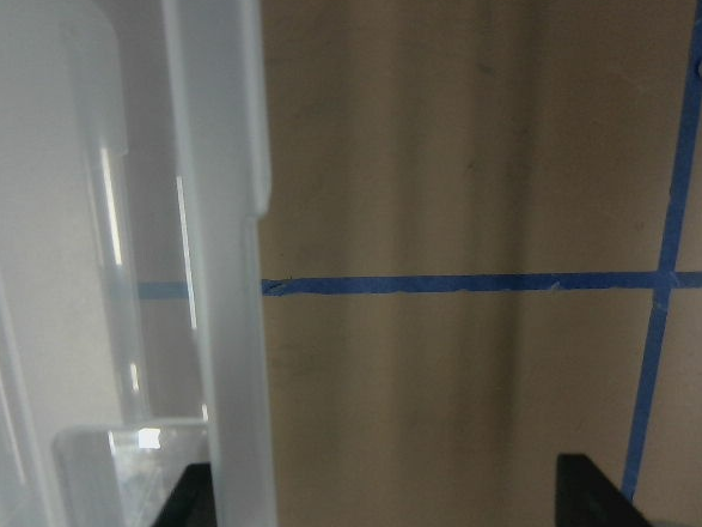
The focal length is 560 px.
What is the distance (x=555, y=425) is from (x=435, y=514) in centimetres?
9.7

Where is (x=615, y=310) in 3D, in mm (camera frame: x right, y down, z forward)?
(152, 27, 323)

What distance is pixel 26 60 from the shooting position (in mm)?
272

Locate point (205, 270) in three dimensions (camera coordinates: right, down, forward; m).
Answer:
(-0.038, 0.002, 0.146)

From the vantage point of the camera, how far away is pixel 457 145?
294 millimetres

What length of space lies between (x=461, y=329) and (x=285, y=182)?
131 millimetres

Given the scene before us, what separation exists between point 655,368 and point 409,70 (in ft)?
0.746

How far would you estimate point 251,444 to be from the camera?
0.488 feet

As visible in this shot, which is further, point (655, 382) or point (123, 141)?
point (655, 382)

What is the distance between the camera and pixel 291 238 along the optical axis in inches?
12.05

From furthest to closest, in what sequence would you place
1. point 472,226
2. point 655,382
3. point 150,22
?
point 655,382, point 472,226, point 150,22

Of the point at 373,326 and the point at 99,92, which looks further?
the point at 373,326

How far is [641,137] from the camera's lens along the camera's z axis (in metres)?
0.294

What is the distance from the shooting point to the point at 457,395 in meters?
0.337

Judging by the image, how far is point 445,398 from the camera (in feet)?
1.107

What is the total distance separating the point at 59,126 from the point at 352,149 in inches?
5.90

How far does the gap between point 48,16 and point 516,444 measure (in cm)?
35.1

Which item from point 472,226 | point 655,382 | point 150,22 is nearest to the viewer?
point 150,22

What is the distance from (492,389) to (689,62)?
205mm

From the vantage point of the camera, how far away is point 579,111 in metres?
0.290

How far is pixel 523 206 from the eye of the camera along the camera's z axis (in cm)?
30.4

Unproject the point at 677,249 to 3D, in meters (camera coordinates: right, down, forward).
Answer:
(0.182, -0.008, 0.313)

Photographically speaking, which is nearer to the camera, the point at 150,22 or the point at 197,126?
the point at 197,126
